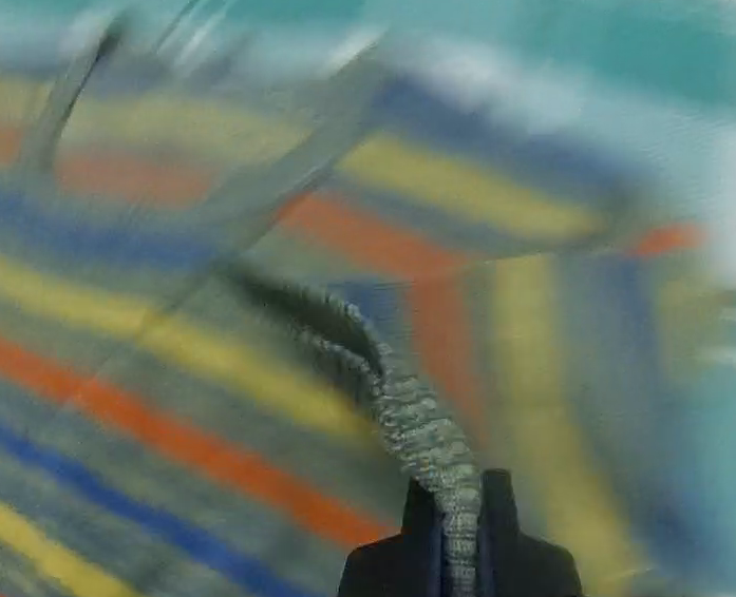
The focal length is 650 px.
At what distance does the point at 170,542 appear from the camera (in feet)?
0.538

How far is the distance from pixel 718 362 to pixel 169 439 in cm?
15.7

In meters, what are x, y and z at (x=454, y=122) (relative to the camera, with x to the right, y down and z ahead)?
(0.029, -0.061, 0.221)

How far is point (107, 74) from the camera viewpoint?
0.277 meters

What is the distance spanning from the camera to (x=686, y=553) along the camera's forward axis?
0.140 meters

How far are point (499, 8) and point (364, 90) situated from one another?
0.075 metres

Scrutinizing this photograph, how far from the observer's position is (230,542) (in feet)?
0.530

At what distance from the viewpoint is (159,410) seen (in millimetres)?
186

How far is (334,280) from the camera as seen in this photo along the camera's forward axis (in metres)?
0.196

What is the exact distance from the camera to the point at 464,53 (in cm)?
24.1

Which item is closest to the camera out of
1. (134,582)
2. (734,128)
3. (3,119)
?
(134,582)

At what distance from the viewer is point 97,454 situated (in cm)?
18.2

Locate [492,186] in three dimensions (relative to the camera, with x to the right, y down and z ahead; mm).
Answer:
(39, -36, 204)

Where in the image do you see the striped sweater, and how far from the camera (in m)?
(44, 399), 0.196 m

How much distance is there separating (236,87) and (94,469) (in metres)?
0.154

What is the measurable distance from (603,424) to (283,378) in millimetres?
88

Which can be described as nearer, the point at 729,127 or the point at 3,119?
the point at 729,127
